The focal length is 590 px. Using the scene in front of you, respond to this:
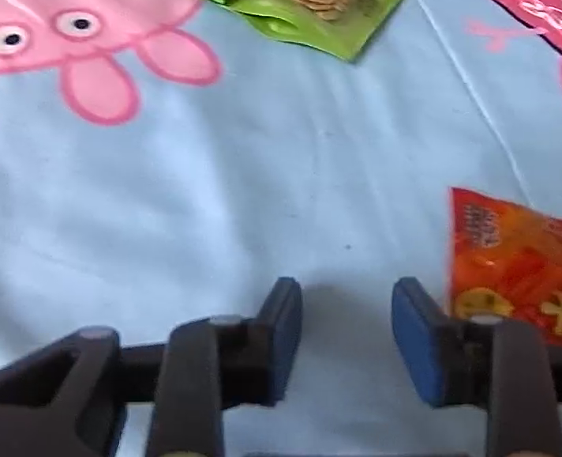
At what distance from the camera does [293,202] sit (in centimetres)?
18.9

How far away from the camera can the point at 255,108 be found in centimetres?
21.0

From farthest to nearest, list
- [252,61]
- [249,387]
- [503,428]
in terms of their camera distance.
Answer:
[252,61]
[249,387]
[503,428]

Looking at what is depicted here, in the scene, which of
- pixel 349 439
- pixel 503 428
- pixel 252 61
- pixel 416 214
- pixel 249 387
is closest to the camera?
pixel 503 428

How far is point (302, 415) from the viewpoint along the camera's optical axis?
147 millimetres

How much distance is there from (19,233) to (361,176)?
0.374 feet

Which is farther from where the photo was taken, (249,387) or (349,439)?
(349,439)

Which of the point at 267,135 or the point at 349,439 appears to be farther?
the point at 267,135

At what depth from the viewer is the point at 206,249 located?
0.170 m

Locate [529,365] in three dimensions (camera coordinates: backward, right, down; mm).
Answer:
(-82, 37, 22)

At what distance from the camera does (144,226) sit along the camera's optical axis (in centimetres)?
17.0

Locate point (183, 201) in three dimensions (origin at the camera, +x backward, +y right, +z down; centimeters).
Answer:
(-17.9, -3.0, -0.8)

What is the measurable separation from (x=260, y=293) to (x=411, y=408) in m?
0.053

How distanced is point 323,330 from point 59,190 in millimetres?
88

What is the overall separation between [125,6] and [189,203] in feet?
0.355

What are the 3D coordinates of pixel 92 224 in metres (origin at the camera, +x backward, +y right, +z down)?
(-0.166, -0.055, 0.000)

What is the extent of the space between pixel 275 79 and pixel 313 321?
0.337 ft

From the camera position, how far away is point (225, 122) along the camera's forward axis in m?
0.203

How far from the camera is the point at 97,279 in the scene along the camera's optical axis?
0.156 metres

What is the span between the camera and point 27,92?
0.190 m

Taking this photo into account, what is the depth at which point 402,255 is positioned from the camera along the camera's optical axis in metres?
0.186

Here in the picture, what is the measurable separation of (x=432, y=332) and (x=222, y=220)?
8.5cm

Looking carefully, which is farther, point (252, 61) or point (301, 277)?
point (252, 61)
